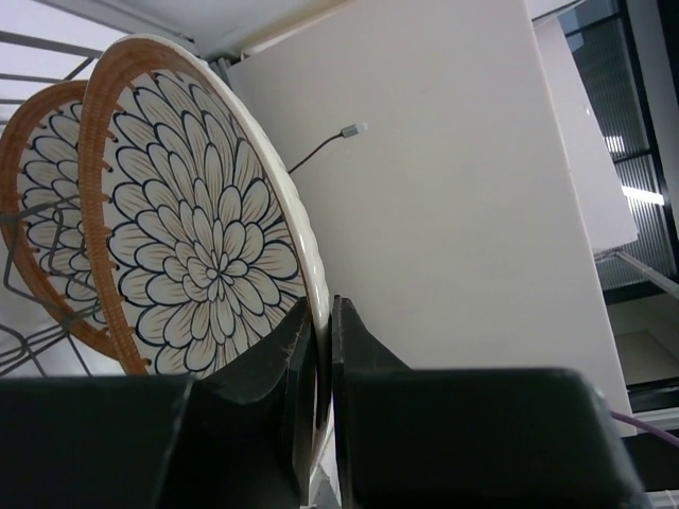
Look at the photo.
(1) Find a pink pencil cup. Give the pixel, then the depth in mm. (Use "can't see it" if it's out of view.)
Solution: can't see it
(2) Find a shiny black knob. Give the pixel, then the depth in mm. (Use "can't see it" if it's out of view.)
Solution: can't see it
(3) How far into the scene is the petal plate at (203, 244), counting from the camera? [mm]
(Use "can't see it" if it's out of view.)
Solution: 188 millimeters from the camera.
(4) How much distance separates the camera from the spot at (397, 311)? [mm]
Solution: Somewhere near 979 millimeters.
(5) What distance is there between the spot at (523, 74) and the spot at (36, 266)? [mm]
Solution: Approximately 836 millimeters.
